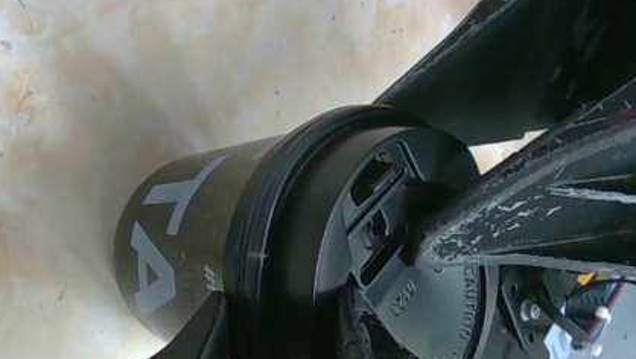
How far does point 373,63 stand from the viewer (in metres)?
0.32

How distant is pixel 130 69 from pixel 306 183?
0.10 m

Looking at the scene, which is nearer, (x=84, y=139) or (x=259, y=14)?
(x=84, y=139)

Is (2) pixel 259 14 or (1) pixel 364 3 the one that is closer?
(2) pixel 259 14

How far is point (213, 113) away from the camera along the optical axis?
0.25 metres

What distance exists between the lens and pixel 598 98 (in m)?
0.20

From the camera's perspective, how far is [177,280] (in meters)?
0.17

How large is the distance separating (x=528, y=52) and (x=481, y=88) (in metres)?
0.02

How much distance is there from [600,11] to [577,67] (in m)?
0.02

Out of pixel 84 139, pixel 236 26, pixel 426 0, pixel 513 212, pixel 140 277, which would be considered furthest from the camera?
pixel 426 0

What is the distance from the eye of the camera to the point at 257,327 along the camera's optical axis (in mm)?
139

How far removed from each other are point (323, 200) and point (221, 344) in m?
0.04

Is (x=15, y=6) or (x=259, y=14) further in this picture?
(x=259, y=14)

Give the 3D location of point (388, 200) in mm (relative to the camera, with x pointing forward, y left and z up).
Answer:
(154, -16, -5)

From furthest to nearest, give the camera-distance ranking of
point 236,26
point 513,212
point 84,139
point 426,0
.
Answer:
point 426,0 > point 236,26 > point 84,139 > point 513,212

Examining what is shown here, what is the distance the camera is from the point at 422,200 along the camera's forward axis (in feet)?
0.54

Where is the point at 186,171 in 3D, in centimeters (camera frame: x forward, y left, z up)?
(19.3, 3.9, 0.2)

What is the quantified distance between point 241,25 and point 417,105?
98 millimetres

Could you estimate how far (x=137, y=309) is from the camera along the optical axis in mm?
199

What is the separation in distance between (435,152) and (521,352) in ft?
0.96

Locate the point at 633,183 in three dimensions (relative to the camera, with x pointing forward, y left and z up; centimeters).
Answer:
(16.5, -7.7, -0.1)

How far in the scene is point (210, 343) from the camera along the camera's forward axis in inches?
4.29

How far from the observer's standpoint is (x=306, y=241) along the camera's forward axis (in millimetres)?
139
